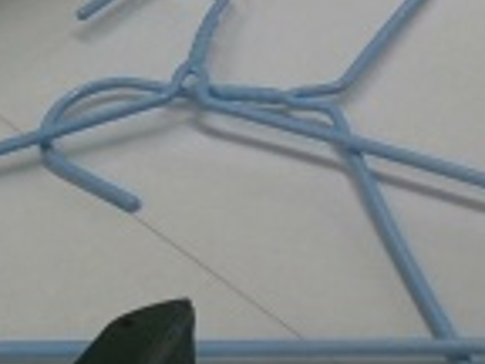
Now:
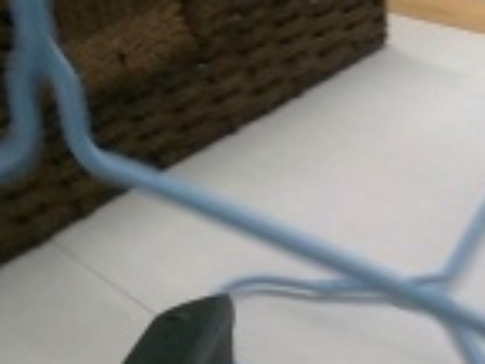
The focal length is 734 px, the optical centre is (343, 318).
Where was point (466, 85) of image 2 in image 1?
out of view
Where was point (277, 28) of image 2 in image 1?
out of view
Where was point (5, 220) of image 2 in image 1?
out of view
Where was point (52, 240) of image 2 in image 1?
out of view
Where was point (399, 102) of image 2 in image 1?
out of view
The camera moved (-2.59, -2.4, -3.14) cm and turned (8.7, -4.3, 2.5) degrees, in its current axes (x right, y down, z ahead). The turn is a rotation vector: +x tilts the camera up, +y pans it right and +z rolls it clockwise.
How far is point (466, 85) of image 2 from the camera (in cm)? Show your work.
In image 1: out of view, so can't triangulate
Depth by eye: about 42.3 cm
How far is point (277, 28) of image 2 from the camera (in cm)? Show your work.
In image 1: out of view, so can't triangulate
Depth by eye: about 40.7 cm
